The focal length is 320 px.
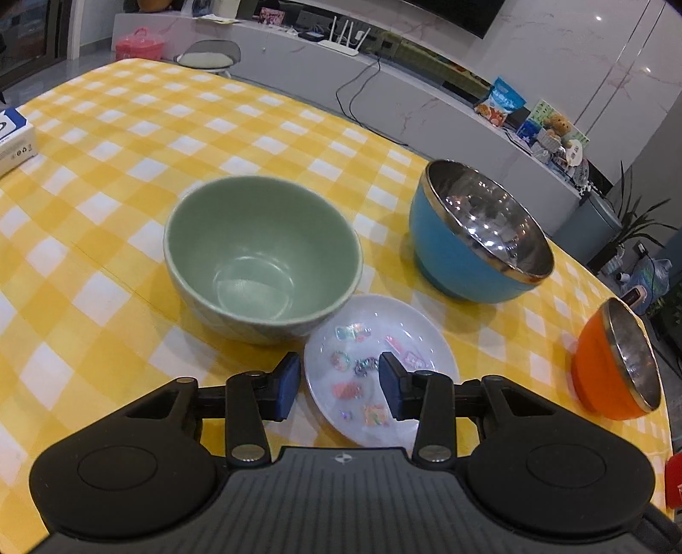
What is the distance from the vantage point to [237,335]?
129mm

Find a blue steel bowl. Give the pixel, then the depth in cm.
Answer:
(473, 239), 17.4 cm

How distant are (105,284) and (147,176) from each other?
104 millimetres

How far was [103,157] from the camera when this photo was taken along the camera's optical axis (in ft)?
0.65

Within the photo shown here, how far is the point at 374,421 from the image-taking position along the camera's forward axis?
0.15 meters

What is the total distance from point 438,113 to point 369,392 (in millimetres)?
1428

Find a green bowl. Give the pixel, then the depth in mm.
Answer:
(260, 255), 181 mm

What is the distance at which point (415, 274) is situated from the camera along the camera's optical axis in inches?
9.40

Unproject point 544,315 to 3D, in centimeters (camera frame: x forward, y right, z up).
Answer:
(27.7, 20.8, -3.2)

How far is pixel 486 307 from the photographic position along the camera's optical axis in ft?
0.81

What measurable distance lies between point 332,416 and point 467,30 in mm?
1610

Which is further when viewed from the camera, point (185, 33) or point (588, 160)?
point (588, 160)

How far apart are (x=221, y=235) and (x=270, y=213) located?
3.0 centimetres

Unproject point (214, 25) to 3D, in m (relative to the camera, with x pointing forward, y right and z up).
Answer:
(1.122, -0.648, 1.320)

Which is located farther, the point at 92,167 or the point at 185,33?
the point at 185,33

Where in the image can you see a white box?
[12,141]

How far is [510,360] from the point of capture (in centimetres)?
22.0

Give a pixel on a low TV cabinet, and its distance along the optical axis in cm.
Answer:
(382, 73), 118.2 cm

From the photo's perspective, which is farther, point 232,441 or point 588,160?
point 588,160

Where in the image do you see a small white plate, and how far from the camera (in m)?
[376,341], 0.184 m

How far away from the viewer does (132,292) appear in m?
0.15

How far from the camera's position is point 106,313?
135 mm

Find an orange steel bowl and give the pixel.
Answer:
(614, 366)
